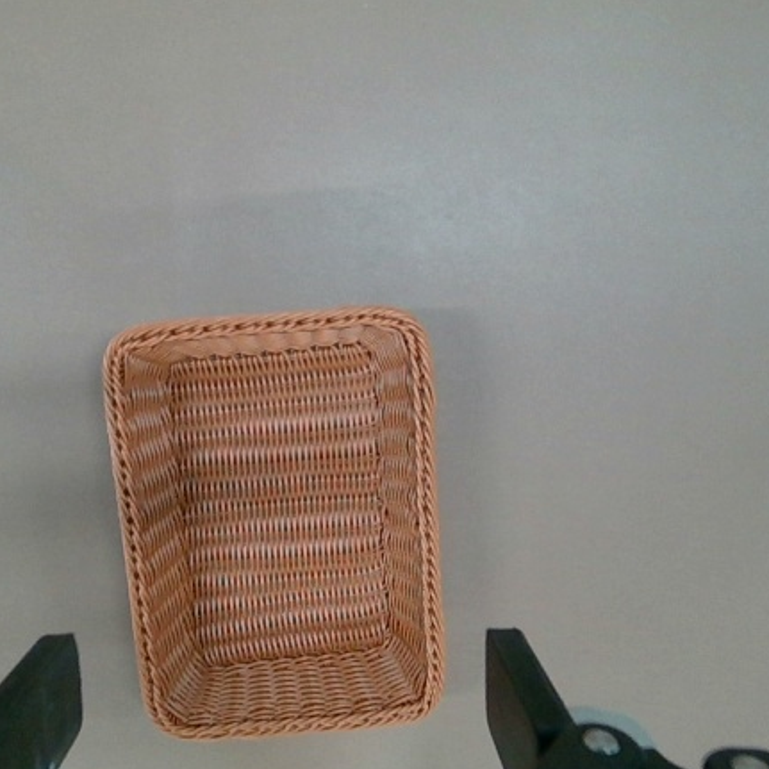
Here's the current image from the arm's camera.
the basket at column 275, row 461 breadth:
241 mm.
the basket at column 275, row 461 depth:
578 mm.
